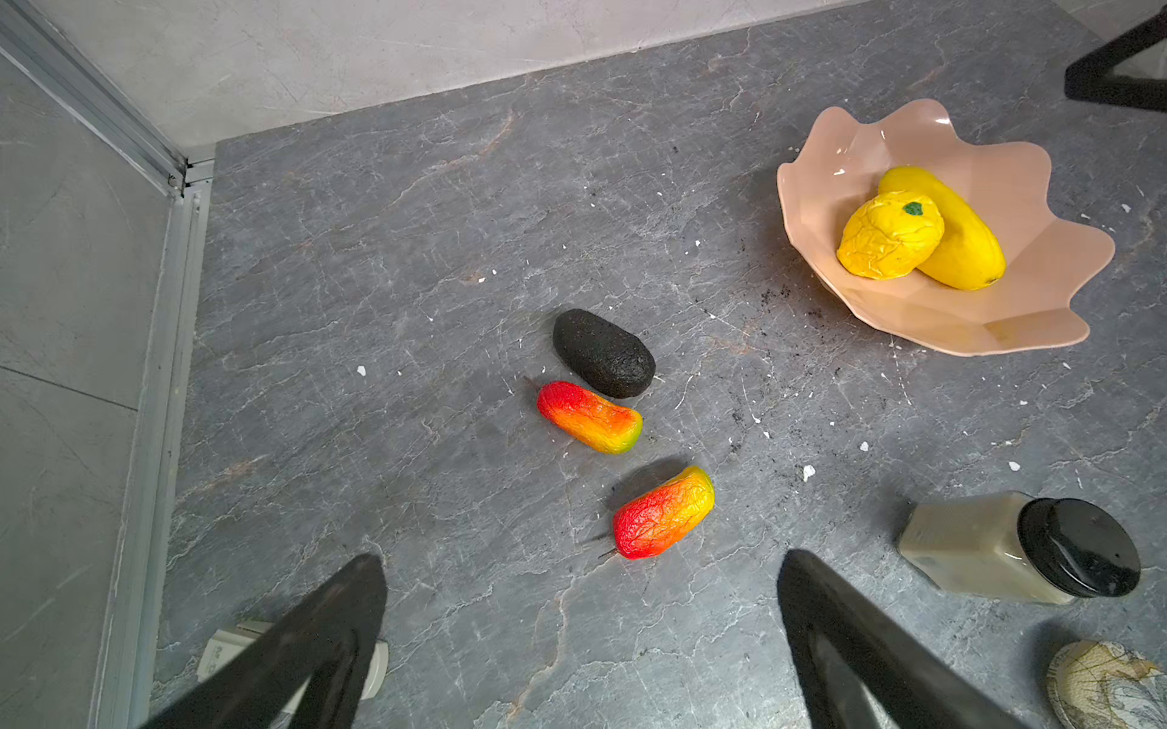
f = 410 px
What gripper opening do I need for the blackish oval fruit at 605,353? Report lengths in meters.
Around 0.048 m across.
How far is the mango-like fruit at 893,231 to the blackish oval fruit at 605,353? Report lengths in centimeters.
Around 26.0 cm.
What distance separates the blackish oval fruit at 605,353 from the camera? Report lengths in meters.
The depth is 0.318 m.
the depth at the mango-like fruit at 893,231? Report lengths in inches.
Around 13.4 in.
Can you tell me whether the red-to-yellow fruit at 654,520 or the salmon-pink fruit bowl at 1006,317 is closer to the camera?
The red-to-yellow fruit.
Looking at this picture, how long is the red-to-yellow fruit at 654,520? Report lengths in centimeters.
It's about 7.9 cm long.
